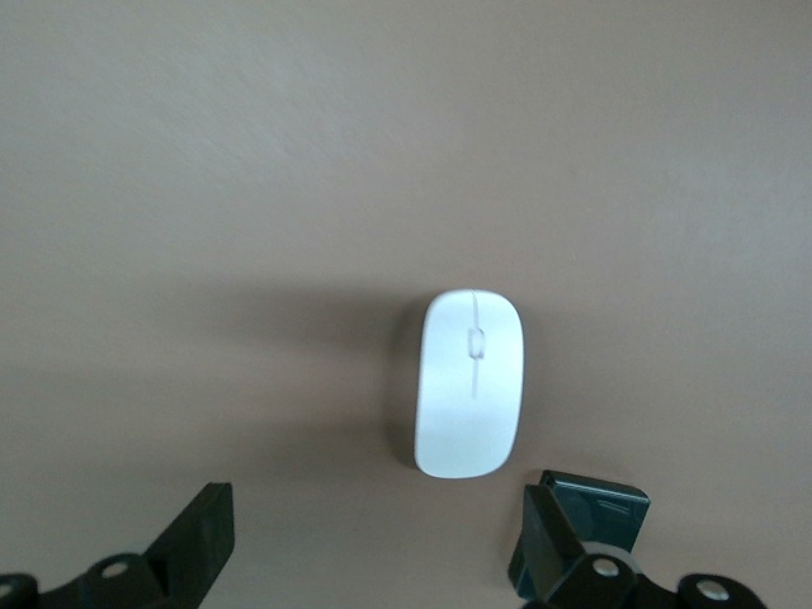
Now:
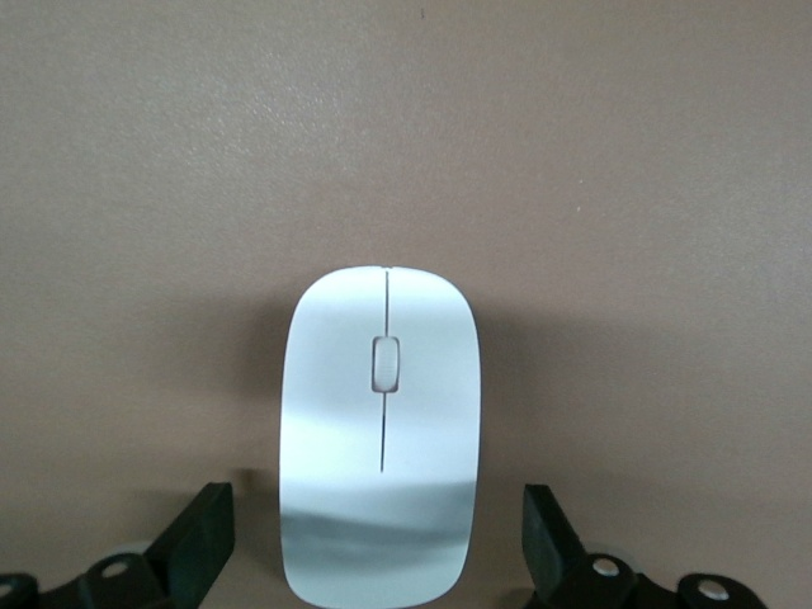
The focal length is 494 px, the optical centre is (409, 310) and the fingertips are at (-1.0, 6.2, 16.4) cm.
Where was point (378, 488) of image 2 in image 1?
[471, 407]
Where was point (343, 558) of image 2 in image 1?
[450, 448]
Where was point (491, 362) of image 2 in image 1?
[527, 341]
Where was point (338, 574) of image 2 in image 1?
[445, 456]
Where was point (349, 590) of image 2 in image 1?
[450, 466]
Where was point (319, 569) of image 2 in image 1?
[436, 454]
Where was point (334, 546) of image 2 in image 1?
[446, 439]
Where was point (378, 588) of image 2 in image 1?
[465, 465]
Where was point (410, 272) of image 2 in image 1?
[485, 293]
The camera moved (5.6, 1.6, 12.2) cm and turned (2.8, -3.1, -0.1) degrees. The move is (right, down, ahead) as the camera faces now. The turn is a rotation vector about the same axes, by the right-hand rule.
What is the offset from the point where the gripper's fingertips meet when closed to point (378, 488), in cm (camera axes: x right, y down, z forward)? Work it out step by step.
Same point in image 1: (471, 407)
Lens distortion: small
Without the rotation = (471, 407) rotated by (-2.8, 3.1, 0.1) degrees = (499, 433)
Disparity in x = 499 - 378 = 121 px
Pixels from centre = 499 - 409 = 90 px
Depth = (focal length * move right - pixels from centre * move ahead) / disparity = (494 * 5.6 - 90 * 12.2) / 121 = (2766.4 - 1098) / 121 = 1668.4 / 121 = 13.8 cm
Right of the camera = (x - centre x) * depth / focal length = (378 - 409) * 13.8 / 494 = -0.9 cm
Down from the camera = (y - centre y) * depth / focal length = (488 - 310) * 13.8 / 494 = 5.0 cm
Offset = (right, down, depth) - fingertips = (-0.9, 5.0, 13.8) - (-1.0, 6.2, 16.4) = (0.1, -1.2, -2.6) cm
Between the fingers? maybe
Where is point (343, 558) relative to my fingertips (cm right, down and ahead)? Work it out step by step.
Same point in image 1: (450, 448)
Lens distortion: small
Without the rotation = (450, 448) rotated by (-2.8, 3.1, 0.1) degrees = (478, 475)
Disparity in x = 478 - 343 = 135 px
Pixels from centre = 478 - 409 = 69 px
Depth = (focal length * move right - pixels from centre * move ahead) / disparity = (494 * 5.6 - 69 * 12.2) / 135 = (2766.4 - 841.8) / 135 = 1924.6 / 135 = 14.3 cm
Right of the camera: about -2.0 cm
Down from the camera: about 7.3 cm
Offset = (right, down, depth) - fingertips = (-2.0, 7.3, 14.3) - (-1.0, 6.2, 16.4) = (-1.0, 1.1, -2.1) cm
Between the fingers? yes
